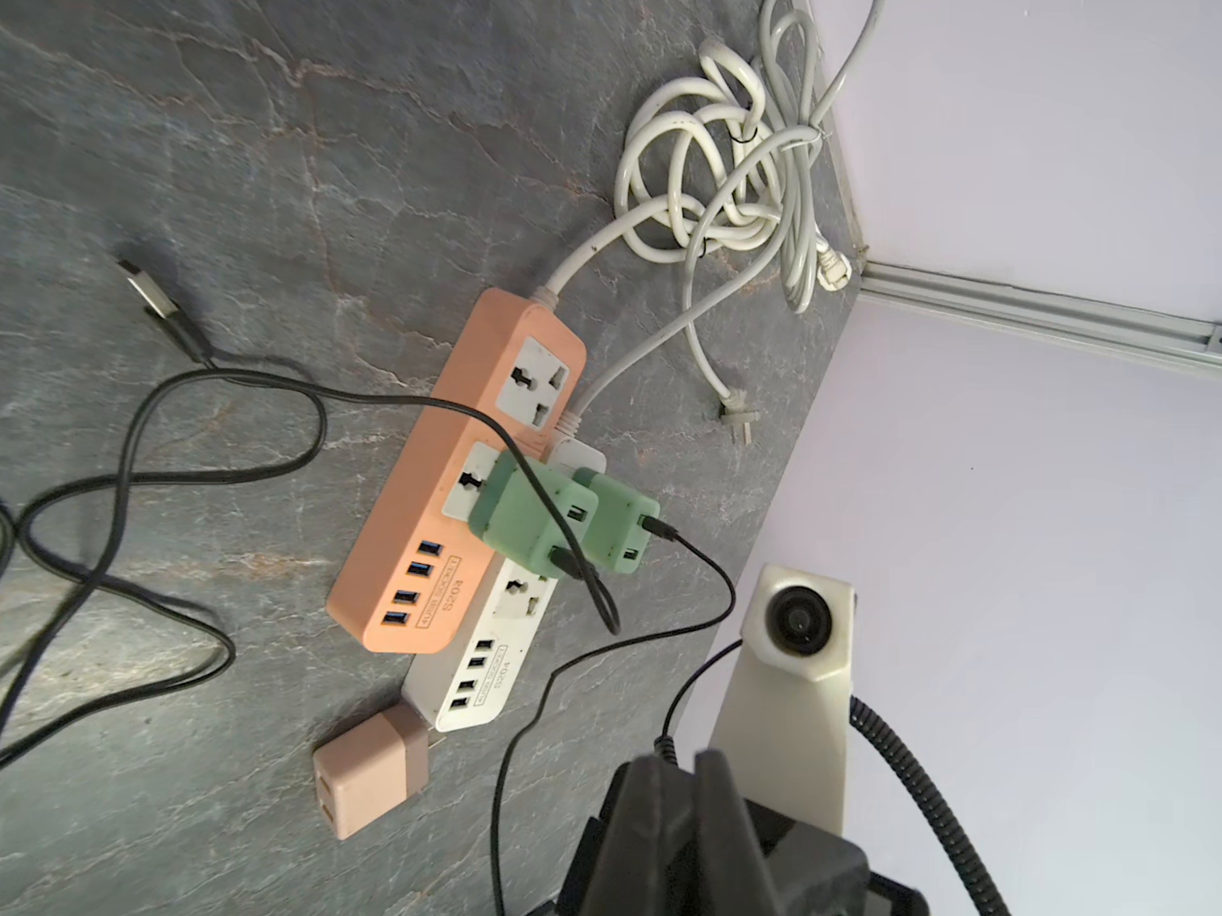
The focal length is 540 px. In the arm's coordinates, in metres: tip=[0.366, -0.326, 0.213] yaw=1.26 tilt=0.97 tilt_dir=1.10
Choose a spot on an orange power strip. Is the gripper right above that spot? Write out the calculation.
Orange power strip: at (427, 503)
Spot straight below the gripper: (203, 443)
Offset right in the picture ≈ 0.054 m
Offset up in the picture ≈ -0.044 m
Picture right, in the arm's axes = (cos(yaw), sin(yaw)) = (cos(1.26), sin(1.26)) = (0.306, 0.952)
Picture up, in the arm's axes = (-sin(yaw), cos(yaw)) = (-0.952, 0.306)
Move = offset right · picture right + offset up · picture up = 0.054 · (0.306, 0.952) + (-0.044) · (-0.952, 0.306) = (0.058, 0.038) m
Target = tip + move = (0.366, -0.326) + (0.058, 0.038) = (0.424, -0.288) m
Distance to move = √(0.058² + 0.038²) = 0.069 m
Lined up (within 0.02 m)? 0.069 ≥ 0.02, so no
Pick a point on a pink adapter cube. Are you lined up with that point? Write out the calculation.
Pink adapter cube: at (370, 771)
Spot straight below the gripper: (203, 443)
Offset right in the picture ≈ -0.006 m (measured parallel to the ground, though from here the point appears right of the landing spot)
Offset up in the picture ≈ -0.161 m
Picture right, in the arm's axes = (cos(yaw), sin(yaw)) = (cos(1.26), sin(1.26)) = (0.306, 0.952)
Picture up, in the arm's axes = (-sin(yaw), cos(yaw)) = (-0.952, 0.306)
Move = offset right · picture right + offset up · picture up = -0.006 · (0.306, 0.952) + (-0.161) · (-0.952, 0.306) = (0.151, -0.055) m
Target = tip + move = (0.366, -0.326) + (0.151, -0.055) = (0.517, -0.381) m
Distance to move = √(0.151² + (-0.055)²) = 0.161 m
Lined up (within 0.02 m)? 0.161 ≥ 0.02, so no
